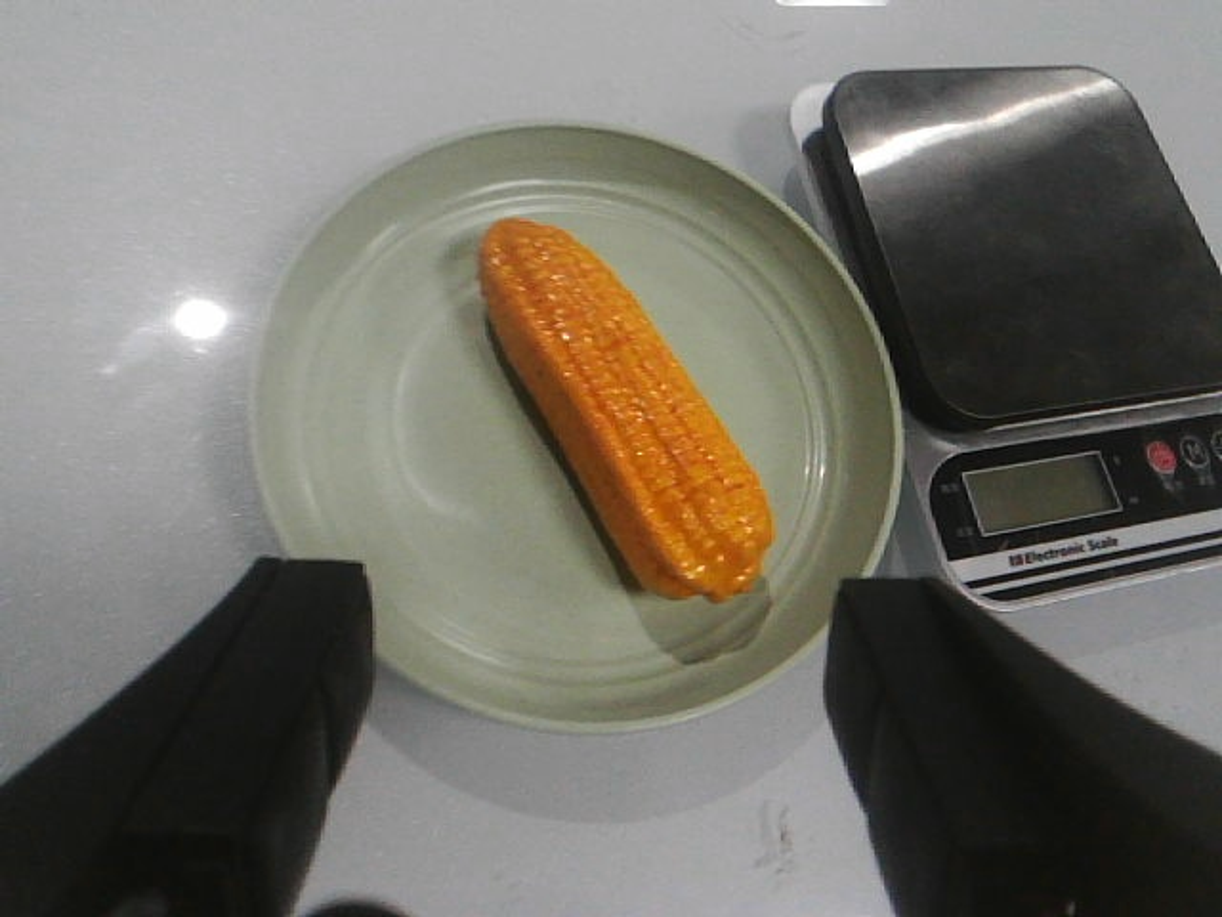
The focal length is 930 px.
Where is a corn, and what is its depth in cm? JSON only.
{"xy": [676, 495], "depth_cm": 25.3}
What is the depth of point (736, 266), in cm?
33.1
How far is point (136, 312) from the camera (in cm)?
29.0
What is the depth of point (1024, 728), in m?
0.082
